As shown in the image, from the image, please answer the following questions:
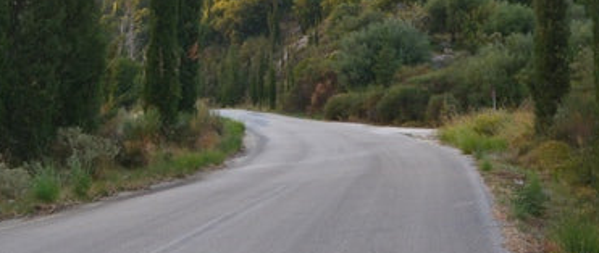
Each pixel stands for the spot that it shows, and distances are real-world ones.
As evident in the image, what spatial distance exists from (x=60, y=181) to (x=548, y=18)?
16.0m

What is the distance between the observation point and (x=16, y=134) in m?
16.9

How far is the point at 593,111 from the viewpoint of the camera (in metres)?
19.3

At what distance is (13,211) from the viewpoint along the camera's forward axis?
11.4 meters

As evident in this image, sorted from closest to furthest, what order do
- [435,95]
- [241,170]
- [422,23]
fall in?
1. [241,170]
2. [435,95]
3. [422,23]

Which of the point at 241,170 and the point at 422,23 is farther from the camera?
the point at 422,23

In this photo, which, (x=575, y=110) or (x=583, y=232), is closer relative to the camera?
(x=583, y=232)

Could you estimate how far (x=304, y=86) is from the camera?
63.4 meters

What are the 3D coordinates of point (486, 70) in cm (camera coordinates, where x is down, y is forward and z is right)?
(-324, 4104, 1037)

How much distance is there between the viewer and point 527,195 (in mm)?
11630

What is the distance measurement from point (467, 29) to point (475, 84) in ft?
60.1

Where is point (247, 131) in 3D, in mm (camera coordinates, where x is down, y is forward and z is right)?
(246, 39903, -3011)

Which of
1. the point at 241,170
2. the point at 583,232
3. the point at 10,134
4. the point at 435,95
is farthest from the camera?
the point at 435,95

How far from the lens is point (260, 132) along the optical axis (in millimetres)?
38296

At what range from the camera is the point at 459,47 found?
2307 inches

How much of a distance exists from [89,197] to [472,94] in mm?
30804

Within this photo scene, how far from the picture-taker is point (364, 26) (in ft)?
227

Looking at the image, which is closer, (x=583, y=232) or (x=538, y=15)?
(x=583, y=232)

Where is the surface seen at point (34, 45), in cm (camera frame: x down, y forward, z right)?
(-212, 1791, -698)

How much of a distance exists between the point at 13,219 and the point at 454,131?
2134cm

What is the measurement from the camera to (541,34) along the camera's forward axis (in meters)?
23.0

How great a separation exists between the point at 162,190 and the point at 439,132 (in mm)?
18620

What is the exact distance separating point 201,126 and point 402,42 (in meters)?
28.5
